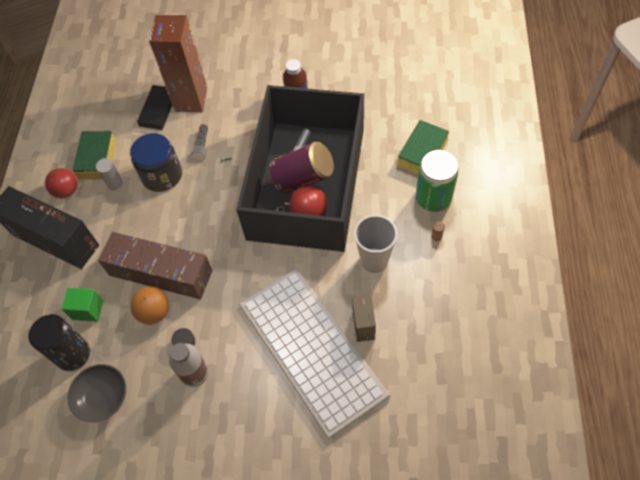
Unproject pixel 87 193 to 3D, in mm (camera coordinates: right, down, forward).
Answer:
(-488, -98, 1416)

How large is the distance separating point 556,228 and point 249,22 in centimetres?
108.2

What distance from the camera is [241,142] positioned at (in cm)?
145.9

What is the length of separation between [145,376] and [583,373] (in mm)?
1186

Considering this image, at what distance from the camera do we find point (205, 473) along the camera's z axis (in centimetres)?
113.3

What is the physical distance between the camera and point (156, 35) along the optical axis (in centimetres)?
132.5

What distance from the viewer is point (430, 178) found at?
1.256 metres

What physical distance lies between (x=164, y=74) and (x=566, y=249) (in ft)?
4.130

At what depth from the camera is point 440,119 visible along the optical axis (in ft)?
4.796

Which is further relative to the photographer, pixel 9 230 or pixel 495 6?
pixel 495 6

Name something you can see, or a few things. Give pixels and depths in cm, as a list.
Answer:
- jar [156, 162]: 132.6 cm
- cup [375, 239]: 128.9 cm

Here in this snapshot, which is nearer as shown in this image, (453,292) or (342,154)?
(453,292)

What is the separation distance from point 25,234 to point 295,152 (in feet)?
1.796

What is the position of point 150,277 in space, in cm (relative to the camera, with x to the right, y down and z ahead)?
(-31.6, 7.0, 125.7)

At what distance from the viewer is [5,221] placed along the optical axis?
1.297 metres

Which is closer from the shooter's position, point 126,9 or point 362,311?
point 362,311

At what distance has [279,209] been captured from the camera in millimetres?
1367

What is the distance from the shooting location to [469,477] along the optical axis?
110.9 centimetres
